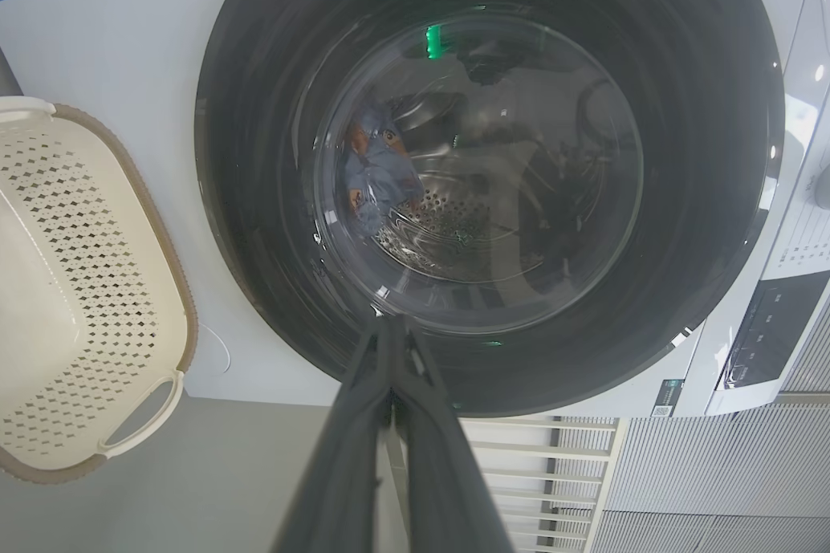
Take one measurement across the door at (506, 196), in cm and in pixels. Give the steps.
True size ≈ 44.1 cm
Edges: (202, 196), (760, 196)
Size in the image = 760 - 202 = 558 px
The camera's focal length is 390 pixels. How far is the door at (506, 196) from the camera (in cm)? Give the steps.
Distance = focal length × true size / size in the image = 390 × 44.1 / 558 = 30.8 cm
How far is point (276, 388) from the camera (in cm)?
52.3
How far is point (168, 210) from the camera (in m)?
0.41
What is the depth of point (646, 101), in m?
0.28
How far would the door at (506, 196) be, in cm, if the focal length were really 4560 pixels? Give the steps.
Distance = focal length × true size / size in the image = 4560 × 44.1 / 558 = 360.4 cm
